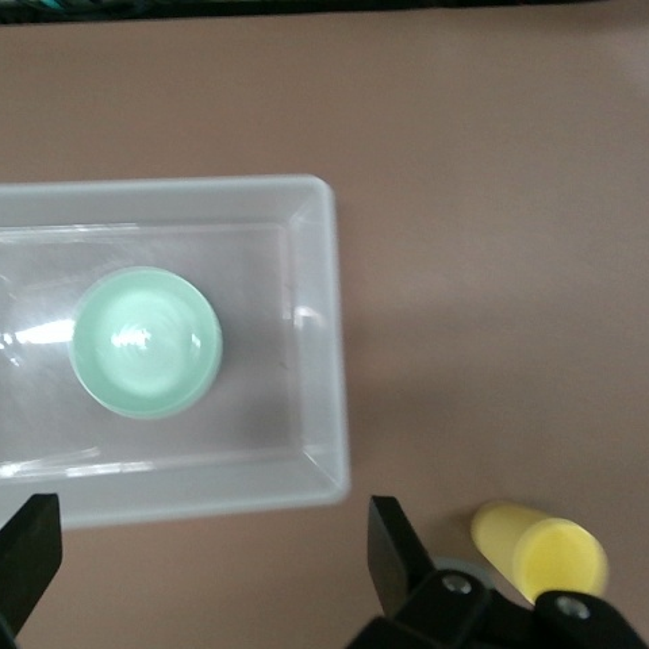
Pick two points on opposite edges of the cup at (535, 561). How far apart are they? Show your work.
Physical size ≈ 6.8 cm
Edges: (524, 595), (551, 517)
Size in the image = √((551 − 524)² + (595 − 517)²) = 83 px
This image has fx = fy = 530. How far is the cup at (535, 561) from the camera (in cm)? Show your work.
Depth = focal length × physical size ÷ size in the image = 530 × 6.8 ÷ 83 = 43.4 cm
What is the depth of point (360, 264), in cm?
49.2
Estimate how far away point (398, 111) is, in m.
0.50
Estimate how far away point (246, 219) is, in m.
0.47
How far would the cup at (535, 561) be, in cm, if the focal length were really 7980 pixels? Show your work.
Depth = focal length × physical size ÷ size in the image = 7980 × 6.8 ÷ 83 = 653.8 cm
